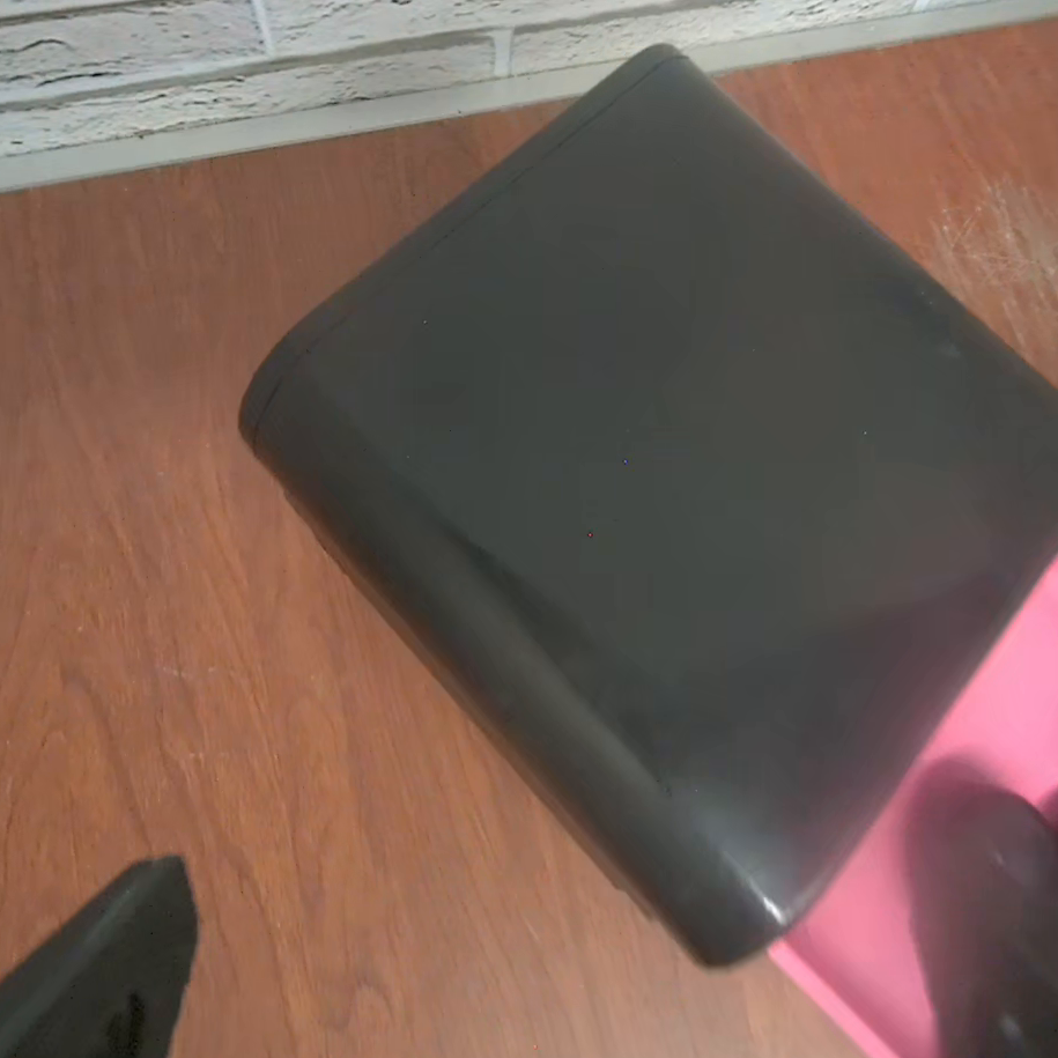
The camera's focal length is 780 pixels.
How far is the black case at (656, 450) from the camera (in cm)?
20.9
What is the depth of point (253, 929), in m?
0.328
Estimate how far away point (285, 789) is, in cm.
34.7
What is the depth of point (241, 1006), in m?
0.319
